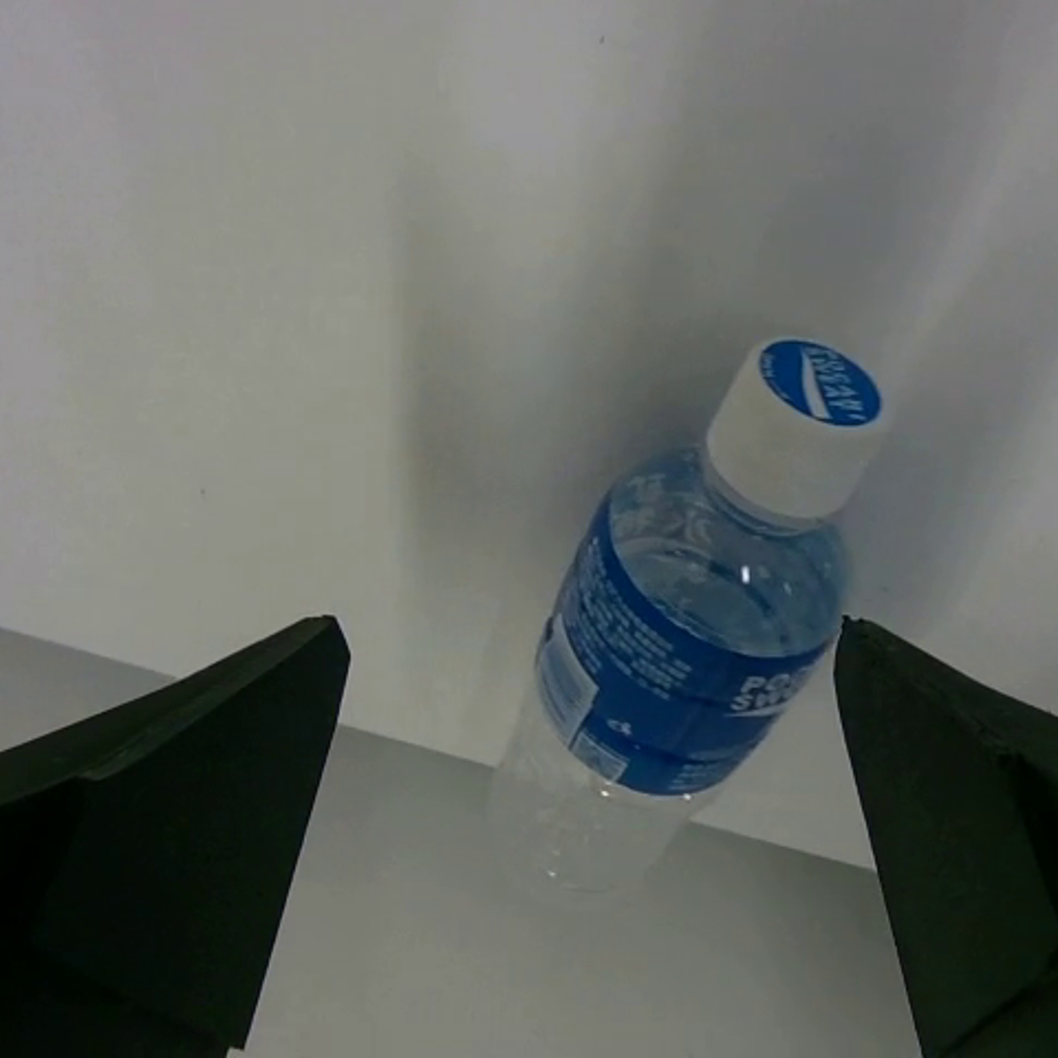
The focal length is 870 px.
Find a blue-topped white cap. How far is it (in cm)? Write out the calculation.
Position in the image: (801, 419)
Endpoints: (754, 503), (839, 354)
Apparent size = √((839 - 754)² + (503 - 354)²) = 172 px
True size ≈ 3.4 cm
Depth = focal length · true size / apparent size = 870 · 3.4 / 172 = 17.2 cm
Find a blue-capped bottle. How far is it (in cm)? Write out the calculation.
Position in the image: (697, 607)
Endpoints: (575, 564), (805, 680)
Apparent size = √((805 - 575)² + (680 - 564)²) = 258 px
True size ≈ 5.9 cm
Depth = focal length · true size / apparent size = 870 · 5.9 / 258 = 19.9 cm
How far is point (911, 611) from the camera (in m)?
0.248
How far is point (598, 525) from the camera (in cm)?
20.1
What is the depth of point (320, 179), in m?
0.184
